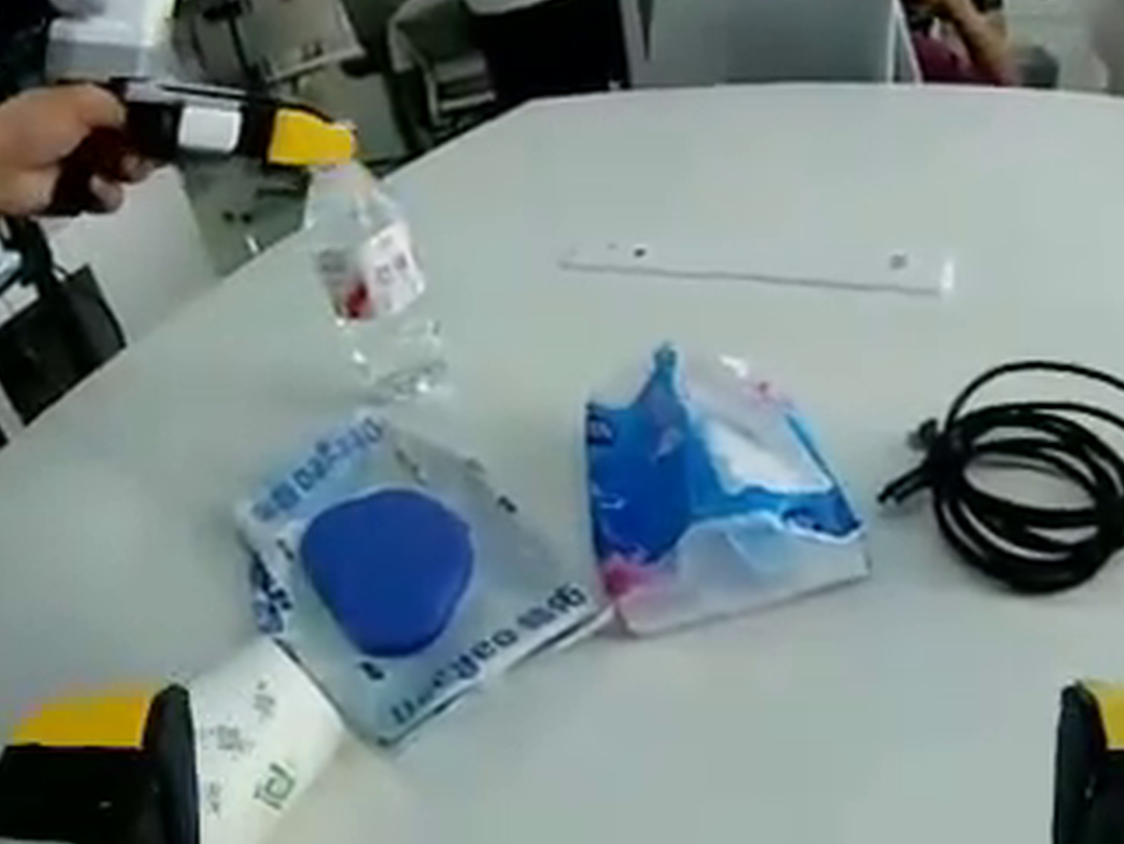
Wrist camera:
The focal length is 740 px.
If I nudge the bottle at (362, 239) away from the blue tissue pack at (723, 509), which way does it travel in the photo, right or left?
left
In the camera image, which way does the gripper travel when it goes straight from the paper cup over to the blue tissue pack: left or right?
right
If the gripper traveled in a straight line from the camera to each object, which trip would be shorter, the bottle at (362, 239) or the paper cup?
the paper cup
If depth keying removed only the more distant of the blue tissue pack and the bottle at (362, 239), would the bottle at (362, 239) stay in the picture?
no
